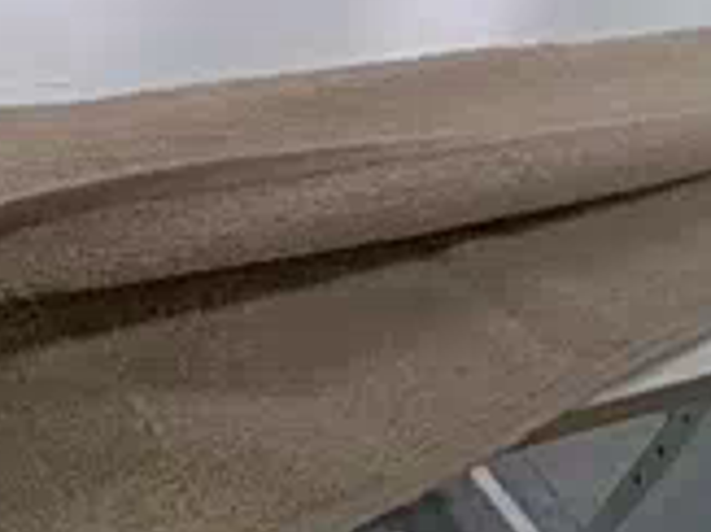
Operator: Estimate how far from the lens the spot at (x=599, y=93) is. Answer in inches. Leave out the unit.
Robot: 19.4
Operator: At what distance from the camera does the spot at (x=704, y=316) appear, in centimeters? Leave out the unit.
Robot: 37.7
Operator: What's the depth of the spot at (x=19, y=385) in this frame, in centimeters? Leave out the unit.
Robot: 24.0
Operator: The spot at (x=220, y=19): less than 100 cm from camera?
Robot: yes
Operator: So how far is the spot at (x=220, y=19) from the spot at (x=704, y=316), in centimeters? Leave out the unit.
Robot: 25.5
